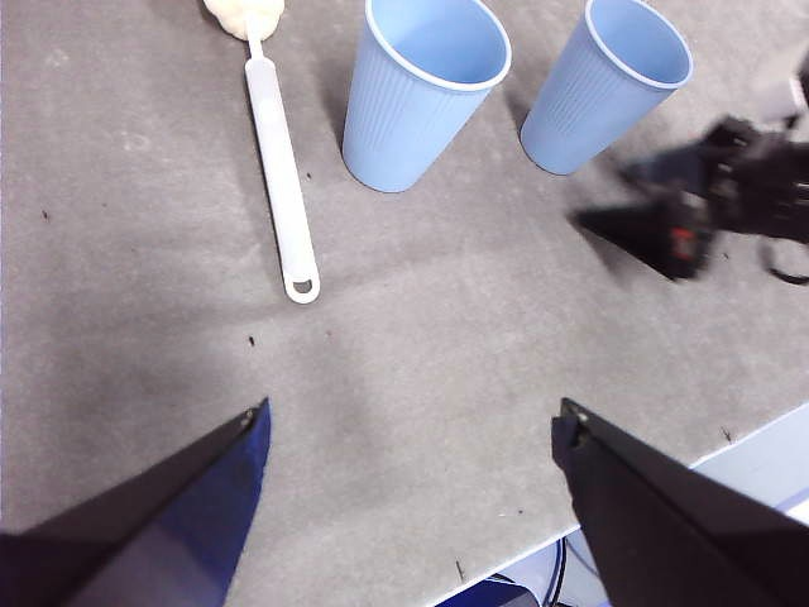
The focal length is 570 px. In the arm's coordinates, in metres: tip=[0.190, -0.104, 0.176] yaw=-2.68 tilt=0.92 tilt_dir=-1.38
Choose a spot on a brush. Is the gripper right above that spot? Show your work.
Brush: at (279, 166)
Spot straight below the gripper: (296, 530)
Gap right in the image ≈ -0.033 m
Gap up in the image ≈ 0.197 m
Image right, in the arm's axes = (cos(yaw), sin(yaw)) = (cos(-2.68), sin(-2.68)) = (-0.895, -0.445)
Image up, in the arm's axes = (-sin(yaw), cos(yaw)) = (0.445, -0.895)
Move = gap right · image right + gap up · image up = -0.033 · (-0.895, -0.445) + 0.197 · (0.445, -0.895) = (0.117, -0.162) m
New position = tip + move = (0.190, -0.104) + (0.117, -0.162) = (0.307, -0.266) m
Distance to move = √(0.117² + (-0.162)²) = 0.200 m
Lined up (within 0.02 m)? 0.200 ≥ 0.02, so no
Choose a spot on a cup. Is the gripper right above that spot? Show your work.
Cup: at (607, 82)
Spot straight below the gripper: (296, 530)
Gap right in the image ≈ 0.149 m
Gap up in the image ≈ 0.248 m
Image right, in the arm's axes = (cos(yaw), sin(yaw)) = (cos(-2.68), sin(-2.68)) = (-0.895, -0.445)
Image up, in the arm's axes = (-sin(yaw), cos(yaw)) = (0.445, -0.895)
Move = gap right · image right + gap up · image up = 0.149 · (-0.895, -0.445) + 0.248 · (0.445, -0.895) = (-0.023, -0.288) m
New position = tip + move = (0.190, -0.104) + (-0.023, -0.288) = (0.167, -0.392) m
Distance to move = √((-0.023)² + (-0.288)²) = 0.289 m
Lined up (within 0.02 m)? 0.289 ≥ 0.02, so no
